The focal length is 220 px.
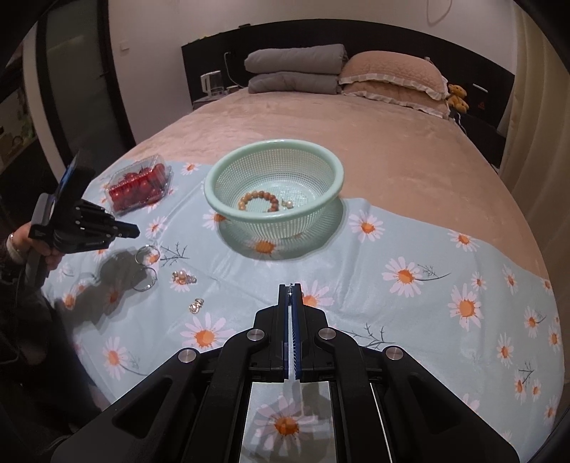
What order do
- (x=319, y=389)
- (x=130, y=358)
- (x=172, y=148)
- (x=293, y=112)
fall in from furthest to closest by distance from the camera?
(x=293, y=112) → (x=172, y=148) → (x=130, y=358) → (x=319, y=389)

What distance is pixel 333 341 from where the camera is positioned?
0.241ft

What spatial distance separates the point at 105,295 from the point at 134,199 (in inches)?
9.14

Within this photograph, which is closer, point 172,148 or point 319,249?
point 319,249

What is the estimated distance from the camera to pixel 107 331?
223 mm

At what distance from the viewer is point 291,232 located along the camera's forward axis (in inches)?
11.99

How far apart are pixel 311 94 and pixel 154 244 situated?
3.843 feet

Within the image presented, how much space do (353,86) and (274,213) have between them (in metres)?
1.266

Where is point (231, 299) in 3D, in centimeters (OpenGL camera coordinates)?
(-6.6, -7.8, -26.2)

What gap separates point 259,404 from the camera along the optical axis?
174 millimetres

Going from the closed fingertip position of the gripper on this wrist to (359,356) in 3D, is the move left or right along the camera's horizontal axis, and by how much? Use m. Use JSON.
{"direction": "right", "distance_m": 0.025}

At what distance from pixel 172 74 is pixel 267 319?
251.0 centimetres

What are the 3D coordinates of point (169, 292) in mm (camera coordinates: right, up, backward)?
(-159, -76, -269)

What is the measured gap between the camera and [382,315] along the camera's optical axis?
0.230 meters

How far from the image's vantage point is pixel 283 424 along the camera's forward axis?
158 mm

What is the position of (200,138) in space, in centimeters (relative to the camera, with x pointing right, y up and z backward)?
(-28.4, 33.8, -65.6)

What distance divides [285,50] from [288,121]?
845 millimetres

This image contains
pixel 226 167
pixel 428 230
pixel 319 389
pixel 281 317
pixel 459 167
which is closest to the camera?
pixel 281 317

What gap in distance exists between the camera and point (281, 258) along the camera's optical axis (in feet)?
0.985

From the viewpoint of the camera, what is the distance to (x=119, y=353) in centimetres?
20.4

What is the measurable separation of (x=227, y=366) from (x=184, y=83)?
2593 mm

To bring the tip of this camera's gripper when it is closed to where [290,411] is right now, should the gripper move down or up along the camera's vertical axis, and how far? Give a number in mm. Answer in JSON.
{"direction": "down", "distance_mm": 137}

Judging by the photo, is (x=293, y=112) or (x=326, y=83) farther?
(x=326, y=83)

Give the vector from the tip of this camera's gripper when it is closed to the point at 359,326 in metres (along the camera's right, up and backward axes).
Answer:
(0.086, -0.066, -0.098)

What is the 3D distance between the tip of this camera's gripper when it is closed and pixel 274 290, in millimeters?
144

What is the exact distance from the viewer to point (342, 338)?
0.075 meters

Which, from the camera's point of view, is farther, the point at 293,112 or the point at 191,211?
the point at 293,112
